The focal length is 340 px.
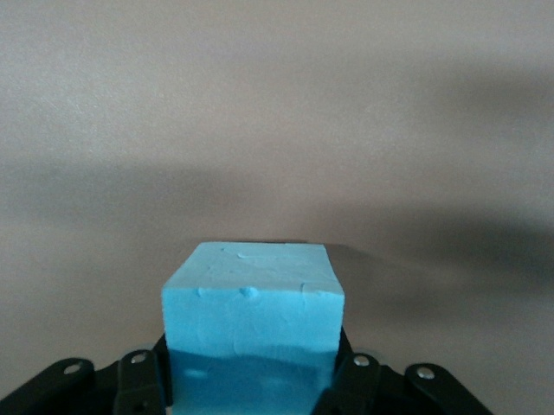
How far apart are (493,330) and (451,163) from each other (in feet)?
0.330

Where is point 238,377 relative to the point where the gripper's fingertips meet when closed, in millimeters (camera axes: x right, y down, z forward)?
(-4, -4, -46)

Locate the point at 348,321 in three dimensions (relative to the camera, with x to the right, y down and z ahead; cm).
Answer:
(3.9, 6.3, 19.1)

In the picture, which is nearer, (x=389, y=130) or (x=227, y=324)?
(x=227, y=324)

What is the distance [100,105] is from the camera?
0.174 metres

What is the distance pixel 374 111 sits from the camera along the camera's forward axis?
174mm

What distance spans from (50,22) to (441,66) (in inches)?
7.86

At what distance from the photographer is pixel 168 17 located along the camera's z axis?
168 millimetres

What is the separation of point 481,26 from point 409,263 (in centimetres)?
12.8

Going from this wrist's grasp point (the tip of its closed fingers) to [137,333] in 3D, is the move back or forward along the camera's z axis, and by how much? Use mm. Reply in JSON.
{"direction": "forward", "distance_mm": 27}

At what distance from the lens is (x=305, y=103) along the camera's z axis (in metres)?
0.174

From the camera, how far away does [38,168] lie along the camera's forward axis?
0.178 metres

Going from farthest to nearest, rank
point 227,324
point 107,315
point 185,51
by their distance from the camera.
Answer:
point 107,315 → point 185,51 → point 227,324

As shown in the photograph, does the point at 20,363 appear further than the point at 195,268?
Yes

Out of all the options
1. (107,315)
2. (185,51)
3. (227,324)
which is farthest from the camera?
(107,315)

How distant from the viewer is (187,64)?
17.1 centimetres

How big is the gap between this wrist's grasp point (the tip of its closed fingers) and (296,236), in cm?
5.6

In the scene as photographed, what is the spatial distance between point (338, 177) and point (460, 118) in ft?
0.232

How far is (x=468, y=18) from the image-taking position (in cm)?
16.8

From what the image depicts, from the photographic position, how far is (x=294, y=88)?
0.567 feet

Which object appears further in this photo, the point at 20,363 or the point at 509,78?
the point at 20,363

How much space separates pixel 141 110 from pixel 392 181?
0.452 feet

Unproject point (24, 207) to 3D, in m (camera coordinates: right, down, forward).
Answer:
(-0.139, -0.002, 0.181)

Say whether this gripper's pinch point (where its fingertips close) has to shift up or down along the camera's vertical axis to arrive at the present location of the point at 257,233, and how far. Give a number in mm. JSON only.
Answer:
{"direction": "up", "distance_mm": 50}

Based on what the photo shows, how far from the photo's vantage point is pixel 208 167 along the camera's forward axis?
179mm

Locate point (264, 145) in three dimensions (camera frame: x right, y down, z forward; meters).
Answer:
(-0.008, -0.035, 0.177)

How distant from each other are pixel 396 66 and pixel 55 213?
197 mm
